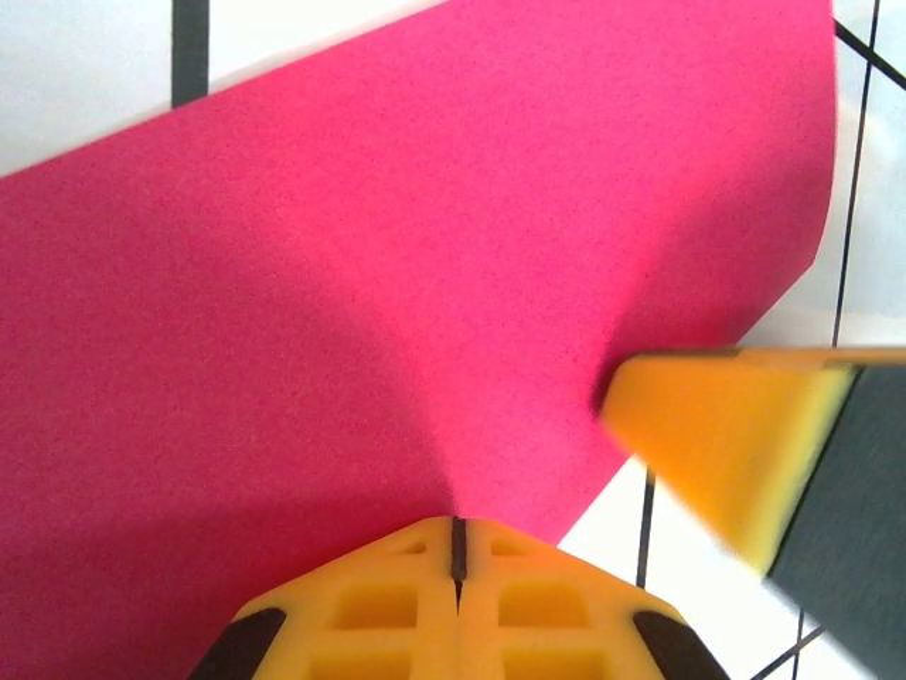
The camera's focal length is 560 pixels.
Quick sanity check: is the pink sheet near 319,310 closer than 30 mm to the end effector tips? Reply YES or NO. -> NO
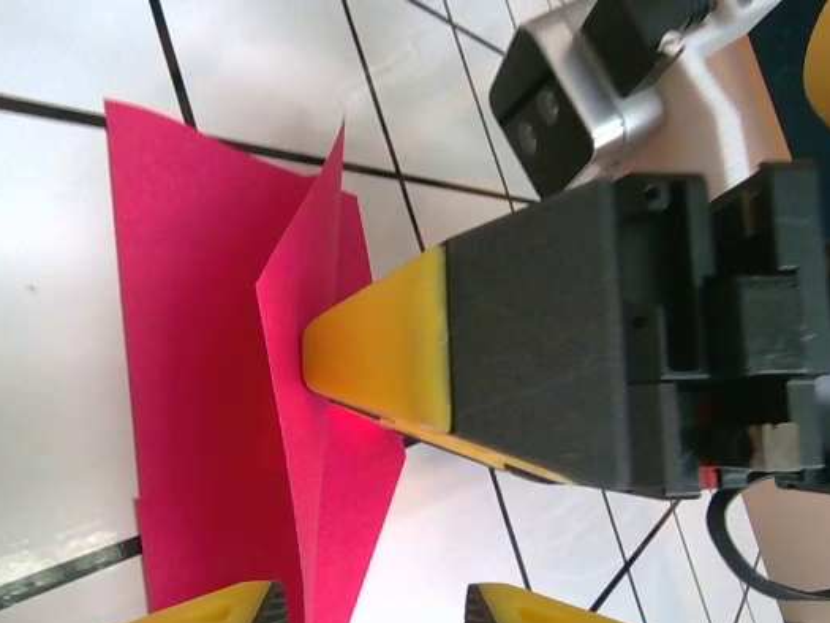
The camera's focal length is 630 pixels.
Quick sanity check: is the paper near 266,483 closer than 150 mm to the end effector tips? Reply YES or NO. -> YES
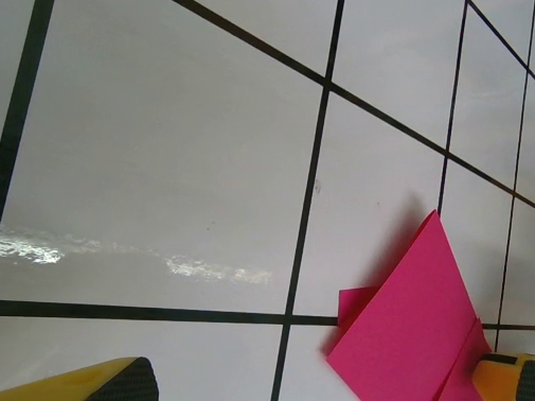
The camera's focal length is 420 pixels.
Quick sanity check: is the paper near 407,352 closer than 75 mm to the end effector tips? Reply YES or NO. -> NO
